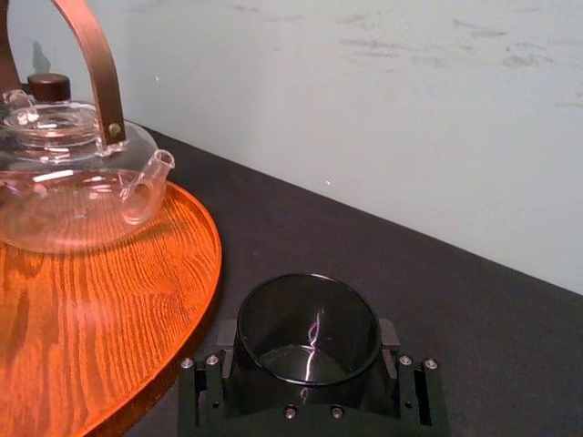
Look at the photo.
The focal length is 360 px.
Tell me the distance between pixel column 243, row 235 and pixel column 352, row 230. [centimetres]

10.8

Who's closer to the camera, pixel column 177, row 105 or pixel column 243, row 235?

pixel column 243, row 235

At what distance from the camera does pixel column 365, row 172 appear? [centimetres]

38.4

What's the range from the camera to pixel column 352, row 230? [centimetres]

35.8

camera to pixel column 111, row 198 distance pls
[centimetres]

26.8

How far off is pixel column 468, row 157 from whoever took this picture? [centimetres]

32.0

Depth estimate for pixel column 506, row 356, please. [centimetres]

23.9

